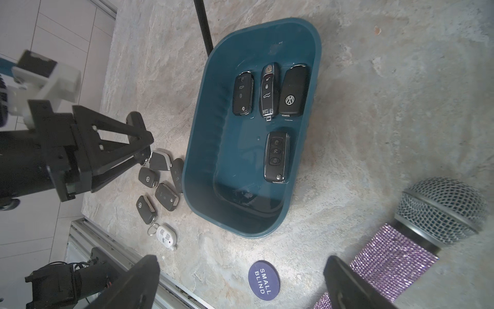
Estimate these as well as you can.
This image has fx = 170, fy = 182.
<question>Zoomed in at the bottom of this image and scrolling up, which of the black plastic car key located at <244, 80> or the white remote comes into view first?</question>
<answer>the white remote</answer>
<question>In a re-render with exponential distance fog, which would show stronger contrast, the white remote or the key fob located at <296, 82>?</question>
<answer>the key fob</answer>
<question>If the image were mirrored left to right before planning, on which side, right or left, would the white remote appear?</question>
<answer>right</answer>
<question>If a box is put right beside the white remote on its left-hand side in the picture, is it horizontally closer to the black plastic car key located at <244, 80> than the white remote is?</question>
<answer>no</answer>
